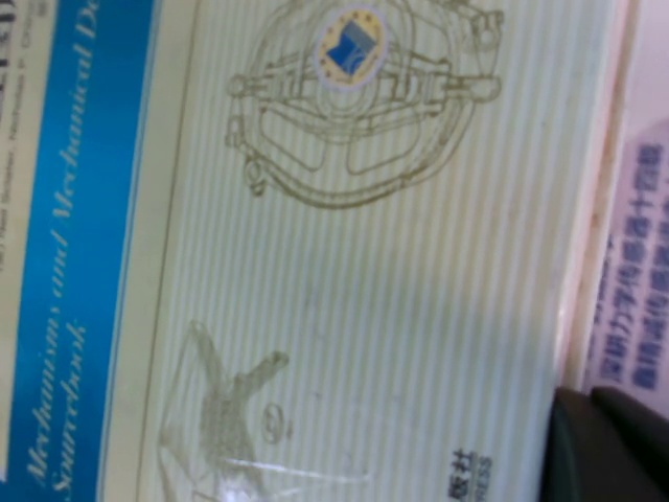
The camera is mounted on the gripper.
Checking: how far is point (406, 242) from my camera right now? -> Around 0.135 m.
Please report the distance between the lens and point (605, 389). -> Around 0.112 m.
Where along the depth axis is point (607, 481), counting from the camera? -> Around 0.083 m.
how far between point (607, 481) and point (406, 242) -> Around 0.065 m.
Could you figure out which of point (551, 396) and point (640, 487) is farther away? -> Point (551, 396).
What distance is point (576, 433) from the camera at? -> Around 0.097 m.
